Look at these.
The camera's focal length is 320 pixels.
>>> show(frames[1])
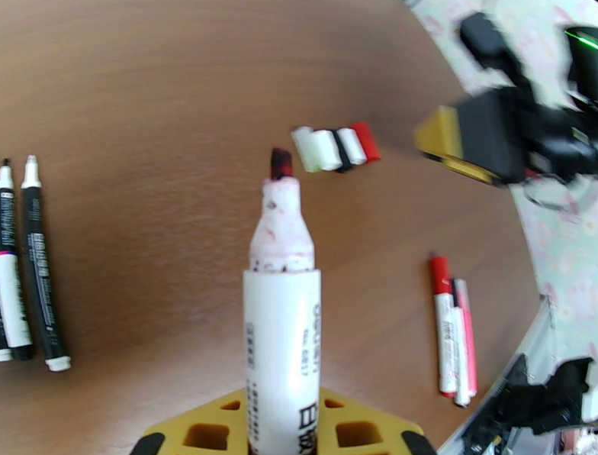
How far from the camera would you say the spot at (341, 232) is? It's 0.26 m away.
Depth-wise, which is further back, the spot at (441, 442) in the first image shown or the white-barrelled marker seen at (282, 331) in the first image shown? The spot at (441, 442) in the first image shown sits farther back.
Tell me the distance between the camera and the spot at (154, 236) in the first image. It's about 0.19 m away.
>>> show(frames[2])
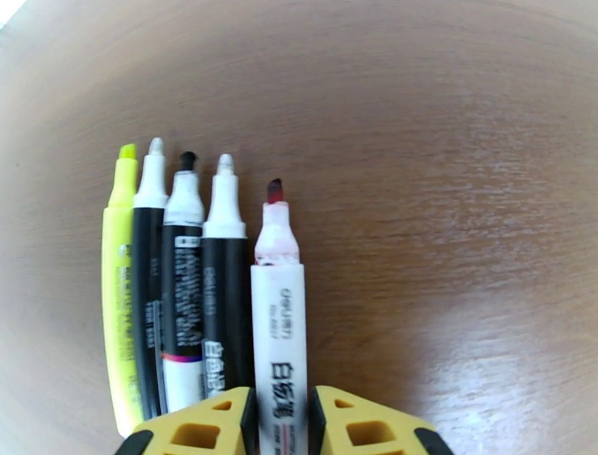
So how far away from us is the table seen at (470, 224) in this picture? Roughly 0.09 m.
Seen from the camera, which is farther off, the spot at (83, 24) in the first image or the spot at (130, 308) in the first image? the spot at (83, 24) in the first image
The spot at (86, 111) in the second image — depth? Estimated at 0.13 m.
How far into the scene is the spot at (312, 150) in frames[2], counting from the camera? It's about 0.10 m away.
